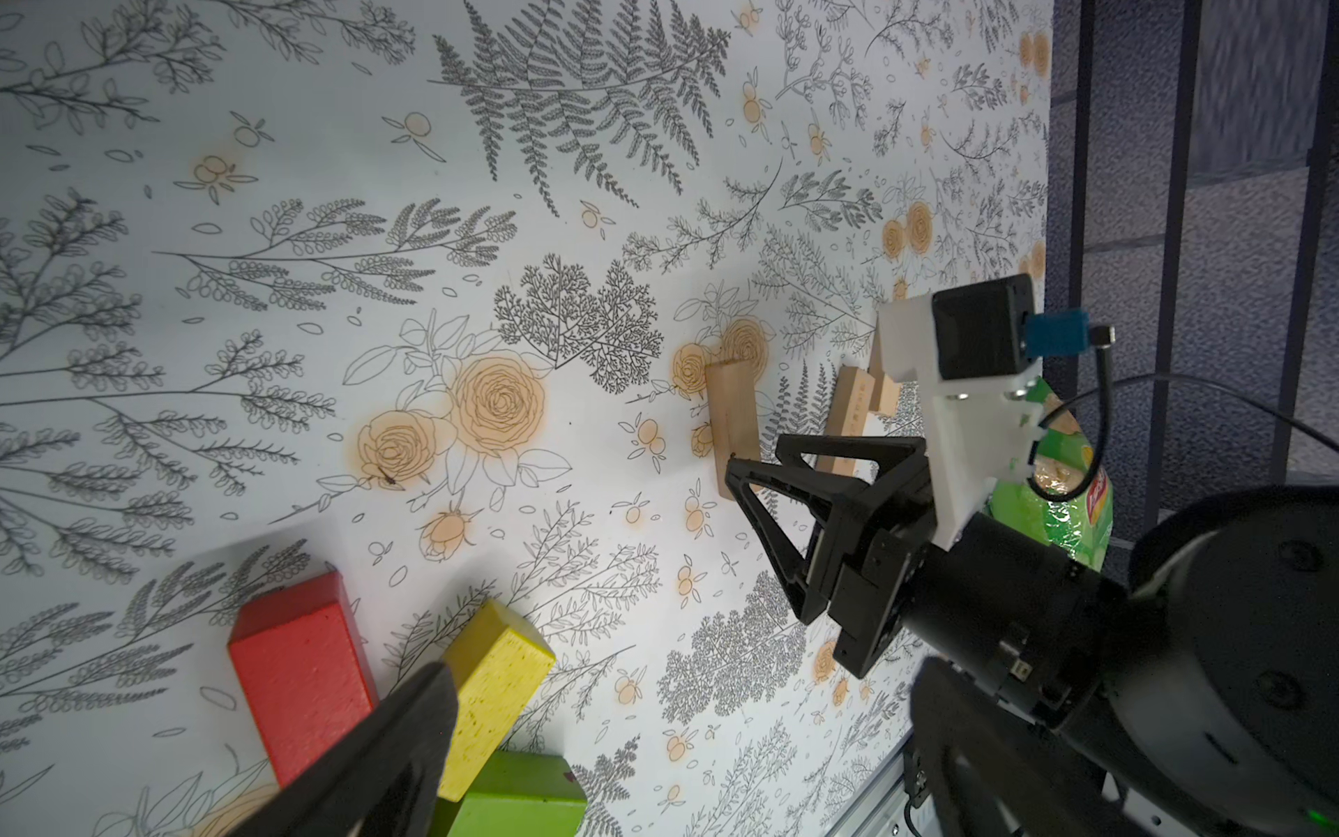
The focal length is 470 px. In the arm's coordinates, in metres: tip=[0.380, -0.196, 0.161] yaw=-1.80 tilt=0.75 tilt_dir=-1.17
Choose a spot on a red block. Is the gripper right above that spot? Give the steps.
Red block: at (301, 674)
Where the gripper would land: (485, 524)
Error right in the picture ~ -0.064 m
Error up in the picture ~ -0.029 m
Picture right, in the arm's axes = (cos(yaw), sin(yaw)) = (cos(-1.80), sin(-1.80)) = (-0.227, -0.974)
Picture up, in the arm's axes = (-sin(yaw), cos(yaw)) = (0.974, -0.227)
Move = error right * picture right + error up * picture up = -0.064 * (-0.227, -0.974) + (-0.029) * (0.974, -0.227) = (-0.014, 0.069) m
Goal = tip + move = (0.380, -0.196) + (-0.014, 0.069) = (0.366, -0.127) m
Distance to move = sqrt((-0.014)**2 + 0.069**2) = 0.070 m
Lined up (within 0.02 m)? 0.070 >= 0.02, so no
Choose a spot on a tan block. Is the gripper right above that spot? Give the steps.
Tan block: at (730, 420)
Where the gripper would land: (485, 524)
Error right in the picture ~ 0.129 m
Error up in the picture ~ 0.039 m
Picture right, in the arm's axes = (cos(yaw), sin(yaw)) = (cos(-1.80), sin(-1.80)) = (-0.227, -0.974)
Picture up, in the arm's axes = (-sin(yaw), cos(yaw)) = (0.974, -0.227)
Move = error right * picture right + error up * picture up = 0.129 * (-0.227, -0.974) + 0.039 * (0.974, -0.227) = (0.009, -0.134) m
Goal = tip + move = (0.380, -0.196) + (0.009, -0.134) = (0.389, -0.330) m
Distance to move = sqrt(0.009**2 + (-0.134)**2) = 0.134 m
Lined up (within 0.02 m)? 0.134 >= 0.02, so no
